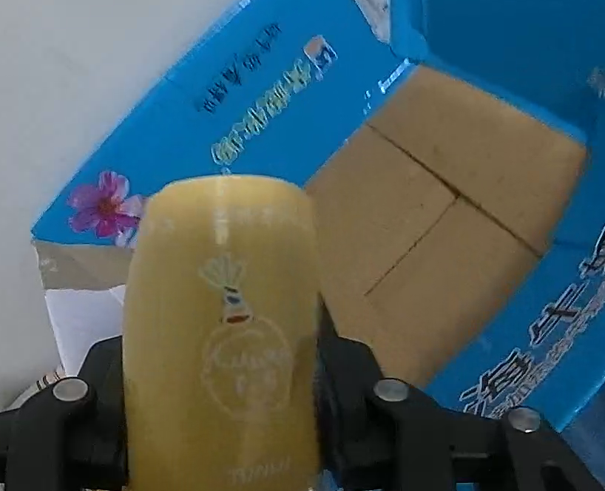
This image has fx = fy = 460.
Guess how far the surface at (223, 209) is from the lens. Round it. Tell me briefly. Depth: 9 centimeters.
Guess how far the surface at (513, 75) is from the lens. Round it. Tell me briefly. Depth: 26 centimeters.
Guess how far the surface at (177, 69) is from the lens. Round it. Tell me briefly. Depth: 25 centimeters.
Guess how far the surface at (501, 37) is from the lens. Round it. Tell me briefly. Depth: 25 centimeters.
